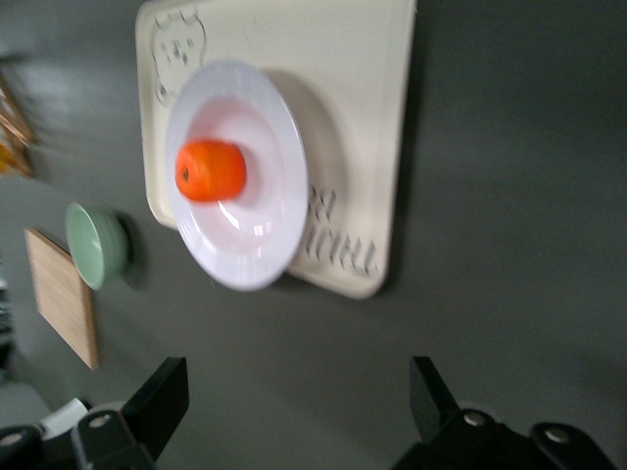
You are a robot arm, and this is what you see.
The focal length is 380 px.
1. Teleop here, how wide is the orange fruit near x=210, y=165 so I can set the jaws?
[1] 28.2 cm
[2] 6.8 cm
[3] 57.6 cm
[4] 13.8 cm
2
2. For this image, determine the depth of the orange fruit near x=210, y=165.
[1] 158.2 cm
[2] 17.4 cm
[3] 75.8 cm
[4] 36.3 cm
4
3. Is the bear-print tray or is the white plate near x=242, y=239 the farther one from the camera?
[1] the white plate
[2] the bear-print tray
1
